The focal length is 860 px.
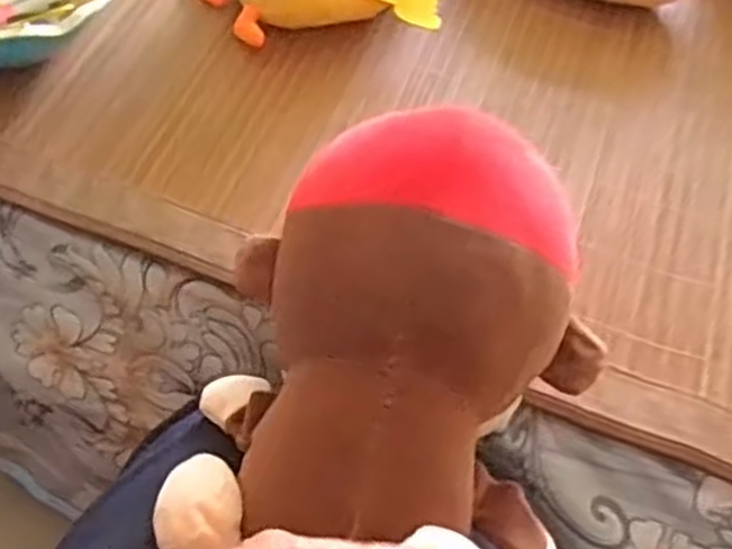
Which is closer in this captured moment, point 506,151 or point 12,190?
point 506,151

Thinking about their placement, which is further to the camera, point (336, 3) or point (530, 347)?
point (336, 3)

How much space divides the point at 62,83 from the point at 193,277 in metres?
0.234

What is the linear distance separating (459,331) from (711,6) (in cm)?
63.5

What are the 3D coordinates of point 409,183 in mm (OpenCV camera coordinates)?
(22, -53, 535)

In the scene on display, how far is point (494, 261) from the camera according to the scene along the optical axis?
1.646ft

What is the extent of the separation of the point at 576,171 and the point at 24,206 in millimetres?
460

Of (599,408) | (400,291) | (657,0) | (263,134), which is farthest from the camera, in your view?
(657,0)

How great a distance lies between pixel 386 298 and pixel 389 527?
12.4 centimetres

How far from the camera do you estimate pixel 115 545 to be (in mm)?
518

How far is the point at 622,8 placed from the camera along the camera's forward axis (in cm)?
94.3

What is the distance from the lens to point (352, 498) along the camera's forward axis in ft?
1.522

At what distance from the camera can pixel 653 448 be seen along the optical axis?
0.652 meters

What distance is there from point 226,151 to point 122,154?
0.089 meters

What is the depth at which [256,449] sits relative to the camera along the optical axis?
1.639ft

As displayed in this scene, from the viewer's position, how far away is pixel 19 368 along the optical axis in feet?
2.270

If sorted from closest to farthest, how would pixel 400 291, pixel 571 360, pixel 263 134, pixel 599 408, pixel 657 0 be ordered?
pixel 400 291 < pixel 571 360 < pixel 599 408 < pixel 263 134 < pixel 657 0

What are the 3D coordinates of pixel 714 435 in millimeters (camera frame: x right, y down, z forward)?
(227, 111, 654)

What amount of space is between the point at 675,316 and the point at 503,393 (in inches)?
9.58

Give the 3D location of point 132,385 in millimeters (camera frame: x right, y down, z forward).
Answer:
(-195, 92, 693)

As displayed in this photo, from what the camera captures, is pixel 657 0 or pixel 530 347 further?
pixel 657 0

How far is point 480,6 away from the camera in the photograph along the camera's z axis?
0.908m

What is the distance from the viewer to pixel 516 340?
20.12 inches
